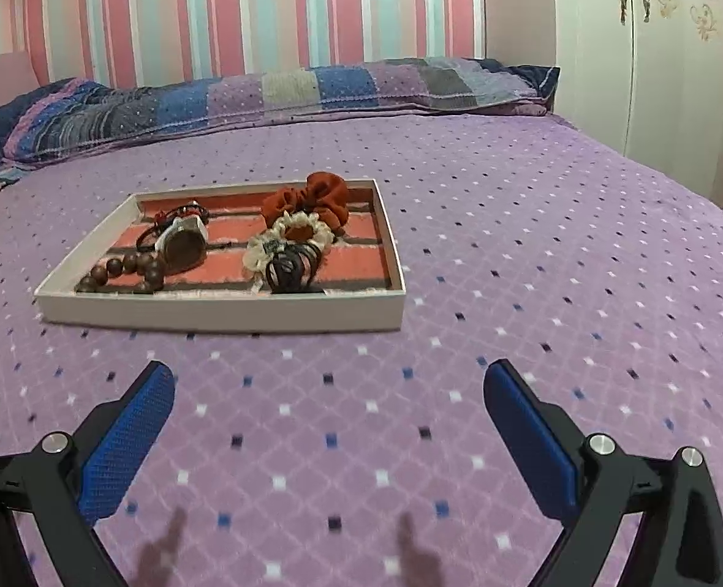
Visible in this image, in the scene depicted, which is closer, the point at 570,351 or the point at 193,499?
the point at 193,499

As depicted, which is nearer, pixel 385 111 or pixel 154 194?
pixel 154 194

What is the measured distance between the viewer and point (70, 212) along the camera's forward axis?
50.2 centimetres

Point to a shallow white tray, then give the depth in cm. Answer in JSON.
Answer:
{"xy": [216, 311], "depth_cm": 26.5}

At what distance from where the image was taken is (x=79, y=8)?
102.0 cm

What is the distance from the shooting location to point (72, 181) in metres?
0.671

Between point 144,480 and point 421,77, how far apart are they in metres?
1.202

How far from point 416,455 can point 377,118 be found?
96.0 cm

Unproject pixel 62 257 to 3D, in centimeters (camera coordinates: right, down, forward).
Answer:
(-38.1, -3.8, 37.2)

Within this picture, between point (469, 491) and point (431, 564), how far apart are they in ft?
0.146

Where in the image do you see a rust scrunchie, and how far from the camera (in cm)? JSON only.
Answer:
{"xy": [319, 197], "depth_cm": 38.1}

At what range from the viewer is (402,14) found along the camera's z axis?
133.2 cm

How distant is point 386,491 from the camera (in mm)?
175

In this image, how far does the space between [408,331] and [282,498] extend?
0.505ft

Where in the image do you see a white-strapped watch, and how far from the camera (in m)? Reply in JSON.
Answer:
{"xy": [185, 243], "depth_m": 0.335}

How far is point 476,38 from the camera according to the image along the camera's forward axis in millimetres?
1419

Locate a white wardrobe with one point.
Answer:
(651, 22)

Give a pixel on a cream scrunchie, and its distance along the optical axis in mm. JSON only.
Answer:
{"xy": [325, 234], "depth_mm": 344}

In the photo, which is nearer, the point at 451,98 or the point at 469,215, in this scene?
the point at 469,215

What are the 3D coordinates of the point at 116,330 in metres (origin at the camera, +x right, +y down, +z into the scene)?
(-0.204, 0.036, 0.270)

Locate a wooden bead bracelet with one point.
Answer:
(122, 269)

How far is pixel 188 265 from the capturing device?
1.118 feet

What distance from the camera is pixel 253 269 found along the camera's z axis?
33.4 cm
